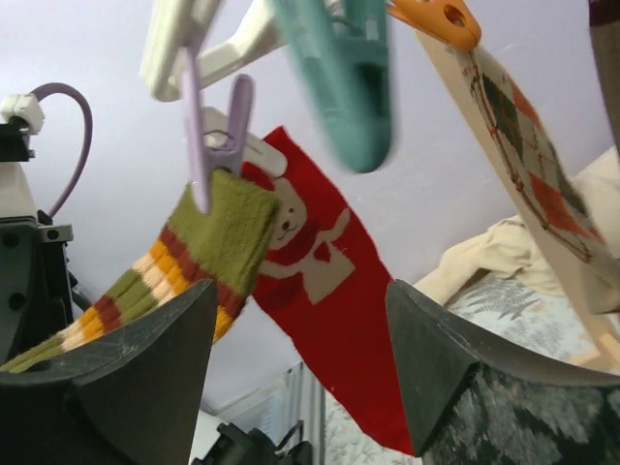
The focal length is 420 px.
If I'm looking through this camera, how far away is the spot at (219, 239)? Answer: Approximately 16.9 centimeters.
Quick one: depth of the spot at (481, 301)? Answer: Approximately 63.2 centimeters.
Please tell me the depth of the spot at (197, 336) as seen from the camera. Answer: Approximately 12.0 centimeters.
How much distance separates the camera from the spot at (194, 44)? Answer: Approximately 15.7 centimeters.
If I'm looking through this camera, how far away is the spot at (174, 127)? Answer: Approximately 66.2 centimeters.
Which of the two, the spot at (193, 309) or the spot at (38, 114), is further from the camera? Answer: The spot at (38, 114).
